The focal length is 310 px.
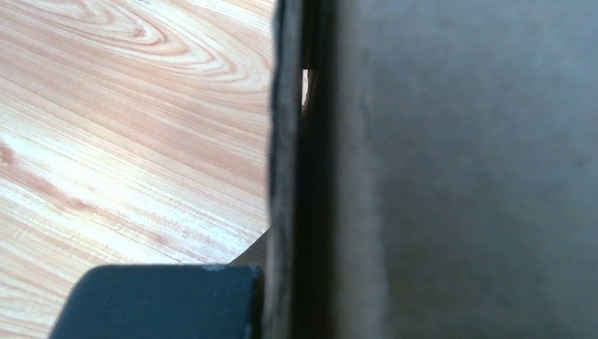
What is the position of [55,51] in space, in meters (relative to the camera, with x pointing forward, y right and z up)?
(0.204, -0.169, 0.082)

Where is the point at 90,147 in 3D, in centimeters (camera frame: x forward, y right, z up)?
(19.3, -13.7, 1.6)

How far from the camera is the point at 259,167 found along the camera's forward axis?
20.1 cm

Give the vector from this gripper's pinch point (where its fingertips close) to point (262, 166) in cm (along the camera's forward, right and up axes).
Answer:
(5.2, -2.6, 2.2)

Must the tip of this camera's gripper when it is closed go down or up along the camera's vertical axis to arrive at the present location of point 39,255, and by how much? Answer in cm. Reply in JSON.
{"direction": "down", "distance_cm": 3.1}

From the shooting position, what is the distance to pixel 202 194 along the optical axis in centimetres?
19.3

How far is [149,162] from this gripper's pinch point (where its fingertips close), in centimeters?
11.1

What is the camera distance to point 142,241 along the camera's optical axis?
0.184 meters

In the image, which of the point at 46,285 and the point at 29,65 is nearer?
the point at 46,285

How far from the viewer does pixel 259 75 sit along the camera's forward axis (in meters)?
0.215

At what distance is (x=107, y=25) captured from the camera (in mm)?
212

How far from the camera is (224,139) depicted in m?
0.203

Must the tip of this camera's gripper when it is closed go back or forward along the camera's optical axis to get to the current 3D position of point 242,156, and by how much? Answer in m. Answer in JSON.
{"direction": "forward", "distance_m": 0.052}

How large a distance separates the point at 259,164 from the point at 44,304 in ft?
0.478

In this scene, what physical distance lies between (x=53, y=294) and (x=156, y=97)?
0.132 meters

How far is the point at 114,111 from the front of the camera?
7.85 inches

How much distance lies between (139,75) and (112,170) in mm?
68

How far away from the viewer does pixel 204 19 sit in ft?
0.724

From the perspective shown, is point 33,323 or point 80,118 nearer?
point 33,323

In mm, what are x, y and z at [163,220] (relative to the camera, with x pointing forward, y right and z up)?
(188, -87, -30)

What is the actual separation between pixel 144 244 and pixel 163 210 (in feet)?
0.075

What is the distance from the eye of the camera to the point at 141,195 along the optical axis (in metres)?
0.190

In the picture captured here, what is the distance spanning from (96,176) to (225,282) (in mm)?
199

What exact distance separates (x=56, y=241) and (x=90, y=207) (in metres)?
0.026

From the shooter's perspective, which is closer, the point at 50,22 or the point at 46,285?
the point at 46,285
